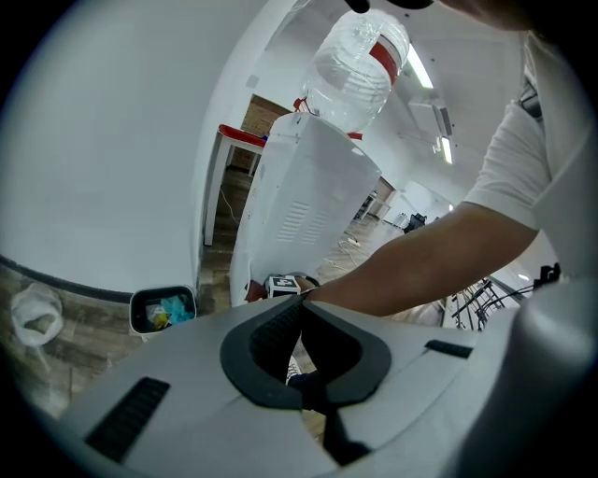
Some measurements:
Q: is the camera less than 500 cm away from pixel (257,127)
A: Yes.
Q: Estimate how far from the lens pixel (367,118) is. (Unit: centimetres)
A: 29.7 cm.
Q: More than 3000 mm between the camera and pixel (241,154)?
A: No.
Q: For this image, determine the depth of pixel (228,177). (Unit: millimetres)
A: 1998 mm.
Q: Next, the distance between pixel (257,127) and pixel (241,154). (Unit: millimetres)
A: 573 mm.
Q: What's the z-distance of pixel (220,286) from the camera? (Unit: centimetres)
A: 73.0 cm.
